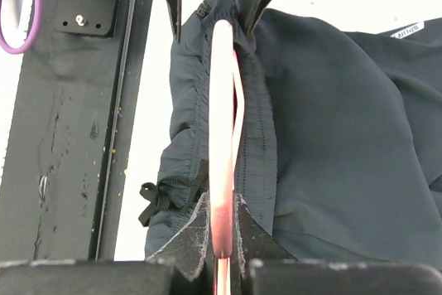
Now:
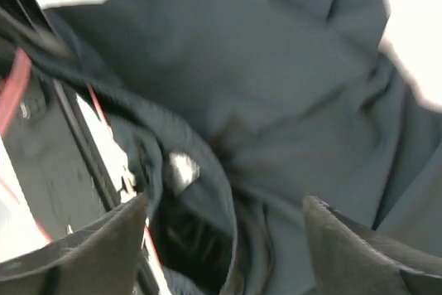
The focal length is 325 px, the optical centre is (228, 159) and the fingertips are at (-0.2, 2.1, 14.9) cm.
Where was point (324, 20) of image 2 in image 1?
[429, 182]
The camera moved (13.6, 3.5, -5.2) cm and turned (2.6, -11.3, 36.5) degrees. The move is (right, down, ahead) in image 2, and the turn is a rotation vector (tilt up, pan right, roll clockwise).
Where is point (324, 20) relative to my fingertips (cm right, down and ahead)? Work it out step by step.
In image 1: (429, 182)
Lens distortion: small
Without the rotation = (429, 182) rotated by (-2.6, 11.3, -36.5) degrees = (499, 36)
Parallax in x = 499 - 324 = 175 px
Pixels from centre = 499 - 228 = 271 px
Depth = (focal length × move right - pixels from centre × move ahead) / parallax = (325 × 13.6 - 271 × (-5.2)) / 175 = (4420 - (-1409.2)) / 175 = 5829.2 / 175 = 33.3 cm
Right of the camera ≈ 10.0 cm
Down from the camera ≈ -14.4 cm
Offset = (right, down, depth) - fingertips = (10.0, -14.4, 33.3) - (-0.2, 2.1, 14.9) = (10.2, -16.5, 18.4) cm
Between the fingers? no
